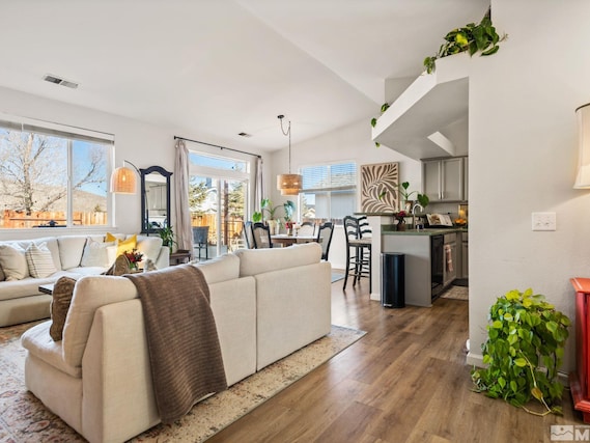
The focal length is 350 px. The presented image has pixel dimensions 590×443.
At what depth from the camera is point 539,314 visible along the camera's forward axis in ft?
6.94

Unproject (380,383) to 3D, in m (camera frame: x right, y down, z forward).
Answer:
(0.57, 1.10, 2.37)

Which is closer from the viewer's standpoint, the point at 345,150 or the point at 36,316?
the point at 36,316

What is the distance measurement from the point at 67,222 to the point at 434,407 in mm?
5190

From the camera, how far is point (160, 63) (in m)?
4.27

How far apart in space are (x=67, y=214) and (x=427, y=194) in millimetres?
6038

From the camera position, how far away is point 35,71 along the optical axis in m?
3.94

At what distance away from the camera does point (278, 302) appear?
8.75 ft

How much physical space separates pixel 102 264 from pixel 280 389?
3513 mm

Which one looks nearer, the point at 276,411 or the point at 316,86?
the point at 276,411

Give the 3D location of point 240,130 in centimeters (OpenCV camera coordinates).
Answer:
(-112, -185, 696)

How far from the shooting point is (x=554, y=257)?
2.36 metres

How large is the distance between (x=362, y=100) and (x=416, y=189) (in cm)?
197

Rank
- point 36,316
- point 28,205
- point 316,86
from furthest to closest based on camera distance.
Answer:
point 316,86
point 28,205
point 36,316

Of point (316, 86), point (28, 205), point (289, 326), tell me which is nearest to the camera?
point (289, 326)

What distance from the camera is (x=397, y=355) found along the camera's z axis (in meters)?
2.86

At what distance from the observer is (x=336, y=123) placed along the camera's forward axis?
741 cm

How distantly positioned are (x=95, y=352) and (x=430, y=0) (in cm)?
378

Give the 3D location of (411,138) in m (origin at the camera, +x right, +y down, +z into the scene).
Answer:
(1.63, -1.17, 4.94)

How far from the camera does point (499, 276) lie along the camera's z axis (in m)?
2.55

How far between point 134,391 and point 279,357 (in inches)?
48.6

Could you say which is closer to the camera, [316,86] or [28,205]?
[28,205]

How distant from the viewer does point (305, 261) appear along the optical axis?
3035 mm
